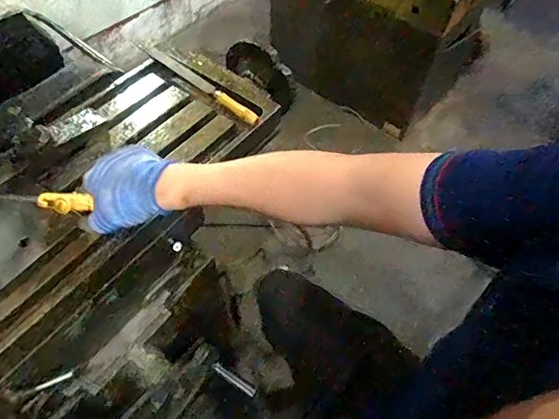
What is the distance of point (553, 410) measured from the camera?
0.200 meters

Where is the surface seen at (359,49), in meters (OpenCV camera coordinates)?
(0.313, -0.628, 1.722)

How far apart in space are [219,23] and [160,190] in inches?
78.50

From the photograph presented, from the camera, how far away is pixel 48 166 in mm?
561

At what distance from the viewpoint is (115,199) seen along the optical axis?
18.73 inches

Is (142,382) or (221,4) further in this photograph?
(221,4)

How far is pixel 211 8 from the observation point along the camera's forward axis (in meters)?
2.321

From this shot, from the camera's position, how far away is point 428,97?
6.122 feet

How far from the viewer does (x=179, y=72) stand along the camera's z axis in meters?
0.719

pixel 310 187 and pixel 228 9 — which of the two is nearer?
pixel 310 187

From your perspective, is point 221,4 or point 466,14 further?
point 221,4

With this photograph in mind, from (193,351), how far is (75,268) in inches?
9.54

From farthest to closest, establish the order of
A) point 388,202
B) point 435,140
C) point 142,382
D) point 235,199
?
point 435,140, point 142,382, point 235,199, point 388,202

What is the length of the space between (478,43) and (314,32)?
2.143 ft

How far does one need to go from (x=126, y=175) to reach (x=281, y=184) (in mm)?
174

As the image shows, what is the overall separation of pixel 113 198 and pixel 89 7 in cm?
160.6

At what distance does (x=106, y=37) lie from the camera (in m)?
1.890

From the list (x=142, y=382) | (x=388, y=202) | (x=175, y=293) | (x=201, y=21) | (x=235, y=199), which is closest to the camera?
(x=388, y=202)

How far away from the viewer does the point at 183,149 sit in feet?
2.031

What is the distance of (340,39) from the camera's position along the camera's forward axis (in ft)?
5.658

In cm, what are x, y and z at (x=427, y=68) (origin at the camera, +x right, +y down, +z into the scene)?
(60.4, -57.6, 180.1)

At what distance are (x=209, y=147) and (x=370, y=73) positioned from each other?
53.07 inches

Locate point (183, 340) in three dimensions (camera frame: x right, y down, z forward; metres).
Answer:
(-0.150, 0.205, 0.690)
